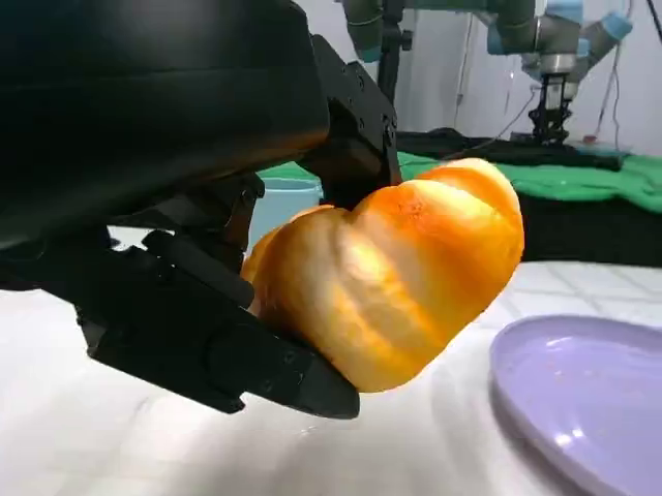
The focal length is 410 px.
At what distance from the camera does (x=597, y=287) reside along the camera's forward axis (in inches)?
17.86

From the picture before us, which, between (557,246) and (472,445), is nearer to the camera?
(472,445)

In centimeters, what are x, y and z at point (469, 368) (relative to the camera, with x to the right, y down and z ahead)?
(9.3, 8.4, 28.6)

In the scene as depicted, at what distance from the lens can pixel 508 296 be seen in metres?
0.415

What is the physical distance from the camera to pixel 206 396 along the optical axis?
0.292ft

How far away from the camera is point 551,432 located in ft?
0.723

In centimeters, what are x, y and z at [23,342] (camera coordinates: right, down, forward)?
(-22.2, 6.6, 28.6)

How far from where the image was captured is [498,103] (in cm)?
148.4

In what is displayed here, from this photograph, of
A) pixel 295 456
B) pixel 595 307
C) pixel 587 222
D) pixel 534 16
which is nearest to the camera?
pixel 295 456

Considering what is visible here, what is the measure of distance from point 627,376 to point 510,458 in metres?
0.128

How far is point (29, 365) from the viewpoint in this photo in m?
0.260

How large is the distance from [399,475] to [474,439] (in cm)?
5.1

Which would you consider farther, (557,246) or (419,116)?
(419,116)

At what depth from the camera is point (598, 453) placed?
21.0cm

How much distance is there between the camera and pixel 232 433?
21.4 cm

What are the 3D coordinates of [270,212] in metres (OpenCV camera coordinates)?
(-0.061, -0.035, 0.381)

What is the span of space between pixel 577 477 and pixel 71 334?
33.0 cm

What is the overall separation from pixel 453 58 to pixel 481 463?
1524 millimetres

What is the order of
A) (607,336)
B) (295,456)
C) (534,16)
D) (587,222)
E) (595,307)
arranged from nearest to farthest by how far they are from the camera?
1. (295,456)
2. (607,336)
3. (595,307)
4. (587,222)
5. (534,16)

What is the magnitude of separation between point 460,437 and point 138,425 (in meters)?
0.174

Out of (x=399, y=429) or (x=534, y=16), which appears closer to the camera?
(x=399, y=429)

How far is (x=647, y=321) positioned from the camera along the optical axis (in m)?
0.374

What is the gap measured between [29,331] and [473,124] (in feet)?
4.978
